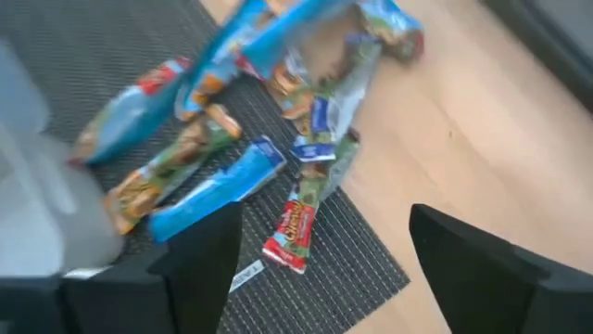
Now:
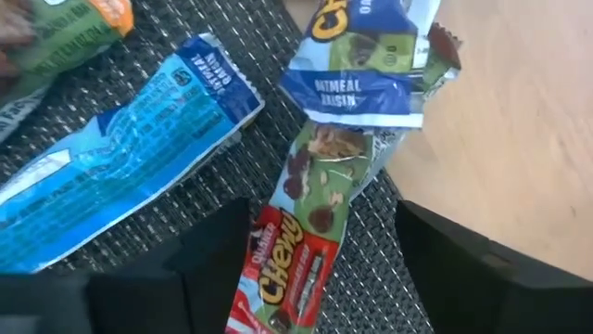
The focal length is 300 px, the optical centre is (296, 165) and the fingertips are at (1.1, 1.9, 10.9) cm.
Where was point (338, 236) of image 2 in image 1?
[315, 206]
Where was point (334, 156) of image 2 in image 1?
[312, 176]
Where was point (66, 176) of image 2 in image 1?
[213, 187]
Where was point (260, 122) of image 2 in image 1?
[285, 171]
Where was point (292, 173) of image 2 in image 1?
[296, 184]
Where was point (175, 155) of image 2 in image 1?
[252, 179]
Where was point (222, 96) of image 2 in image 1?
[270, 157]
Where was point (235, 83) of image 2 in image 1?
[275, 153]
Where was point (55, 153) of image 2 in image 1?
[208, 180]
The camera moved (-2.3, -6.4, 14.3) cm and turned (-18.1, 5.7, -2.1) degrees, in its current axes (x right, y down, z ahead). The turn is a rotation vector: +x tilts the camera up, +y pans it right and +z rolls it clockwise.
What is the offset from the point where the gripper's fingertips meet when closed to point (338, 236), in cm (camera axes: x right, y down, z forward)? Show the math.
Match in image 1: (315, 206)
Lens distortion: small
Without the rotation = (315, 206) rotated by (18.1, -5.7, 2.1) degrees = (285, 110)
Disparity in y = 110 - 236 = -126 px
Pixels from centre = 110 - 165 = -55 px
Depth = (focal length * move down - pixels from centre * move ahead) / disparity = (300 * (-6.4) - (-55) * 14.3) / (-126) = (-1920 - (-786.5)) / (-126) = -1133.5 / (-126) = 9.0 cm
Right of the camera = (x - centre x) * depth / focal length = (338 - 296) * 9.0 / 300 = 1.3 cm
Down from the camera = (y - centre y) * depth / focal length = (236 - 165) * 9.0 / 300 = 2.1 cm
From the fingertips = (right, down, depth) - fingertips = (1.3, 2.1, 9.0) - (1.1, 1.9, 10.9) = (0.2, 0.2, -1.9) cm
If I closed now, would that point be between the fingertips? yes
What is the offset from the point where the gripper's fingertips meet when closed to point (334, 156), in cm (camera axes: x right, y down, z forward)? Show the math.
Match in image 1: (312, 176)
Lens distortion: small
Without the rotation = (312, 176) rotated by (18.1, -5.7, 2.1) degrees = (283, 79)
Disparity in y = 79 - 156 = -77 px
Pixels from centre = 79 - 165 = -86 px
Depth = (focal length * move down - pixels from centre * move ahead) / disparity = (300 * (-6.4) - (-86) * 14.3) / (-77) = (-1920 - (-1229.8)) / (-77) = -690.2 / (-77) = 9.0 cm
Right of the camera = (x - centre x) * depth / focal length = (334 - 296) * 9.0 / 300 = 1.1 cm
Down from the camera = (y - centre y) * depth / focal length = (156 - 165) * 9.0 / 300 = -0.3 cm
From the fingertips = (right, down, depth) - fingertips = (1.1, -0.3, 9.0) - (1.1, 1.9, 10.9) = (0.0, -2.2, -1.9) cm
If I closed now, would that point be between the fingertips? no
